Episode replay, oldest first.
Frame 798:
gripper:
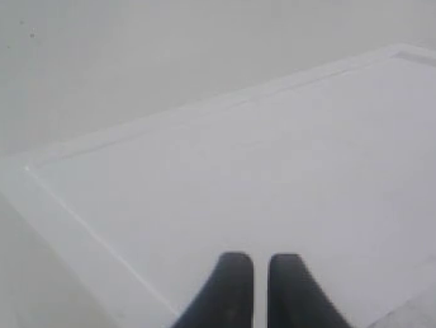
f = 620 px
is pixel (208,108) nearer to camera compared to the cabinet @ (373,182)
no
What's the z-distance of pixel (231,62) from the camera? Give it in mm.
505
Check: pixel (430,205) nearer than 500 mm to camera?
yes
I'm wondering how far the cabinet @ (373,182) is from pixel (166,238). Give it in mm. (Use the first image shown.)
115
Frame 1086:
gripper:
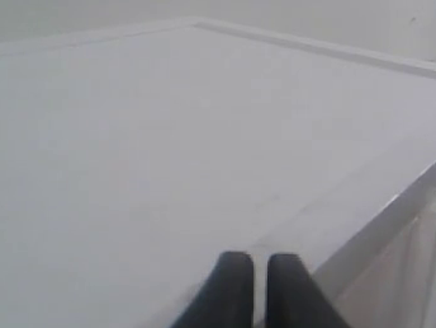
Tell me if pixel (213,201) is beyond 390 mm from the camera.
no
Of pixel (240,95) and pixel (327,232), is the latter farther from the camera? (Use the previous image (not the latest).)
no
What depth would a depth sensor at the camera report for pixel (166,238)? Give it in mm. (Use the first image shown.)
299
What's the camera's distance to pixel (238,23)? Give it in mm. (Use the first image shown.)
496
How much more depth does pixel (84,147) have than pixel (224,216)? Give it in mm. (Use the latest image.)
52
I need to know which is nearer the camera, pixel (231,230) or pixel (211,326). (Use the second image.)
pixel (211,326)
